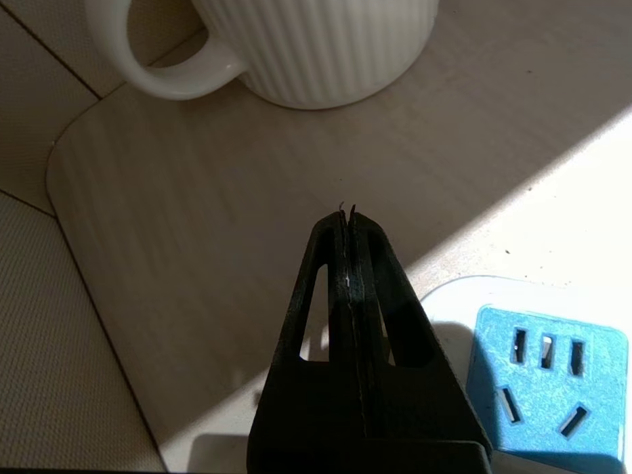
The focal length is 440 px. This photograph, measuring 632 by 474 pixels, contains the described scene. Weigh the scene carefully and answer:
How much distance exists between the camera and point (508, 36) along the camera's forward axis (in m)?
0.200

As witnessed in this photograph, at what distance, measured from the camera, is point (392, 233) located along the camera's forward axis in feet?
0.592

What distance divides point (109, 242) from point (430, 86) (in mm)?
164

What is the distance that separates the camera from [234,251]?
0.192 m

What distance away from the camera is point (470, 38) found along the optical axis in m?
0.203

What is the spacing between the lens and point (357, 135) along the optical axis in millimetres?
198

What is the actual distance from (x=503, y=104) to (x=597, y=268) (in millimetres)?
77

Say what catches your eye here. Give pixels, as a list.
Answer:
- white mug (293, 40)

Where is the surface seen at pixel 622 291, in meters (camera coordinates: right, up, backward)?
(0.108, -0.019, -0.157)

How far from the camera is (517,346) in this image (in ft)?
0.507

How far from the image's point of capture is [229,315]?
0.182 meters

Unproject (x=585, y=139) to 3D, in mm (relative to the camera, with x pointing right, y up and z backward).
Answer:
(108, 39, -179)

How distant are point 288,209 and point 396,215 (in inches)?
1.80

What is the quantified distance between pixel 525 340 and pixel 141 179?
178 mm

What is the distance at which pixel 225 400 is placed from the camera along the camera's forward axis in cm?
17.0
